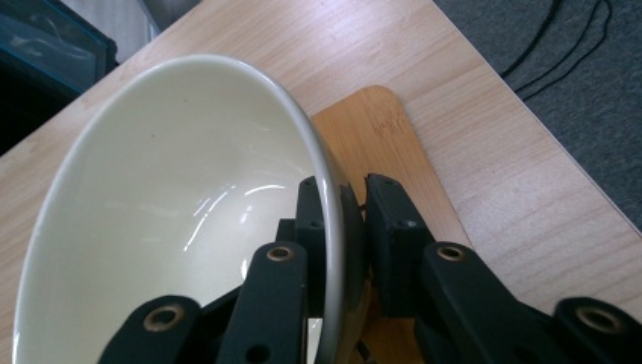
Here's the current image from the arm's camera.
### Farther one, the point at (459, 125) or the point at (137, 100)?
the point at (137, 100)

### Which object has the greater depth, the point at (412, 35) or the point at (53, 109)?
the point at (53, 109)

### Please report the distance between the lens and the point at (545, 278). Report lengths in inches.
4.2 inches

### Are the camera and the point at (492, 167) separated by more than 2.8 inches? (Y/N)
Y

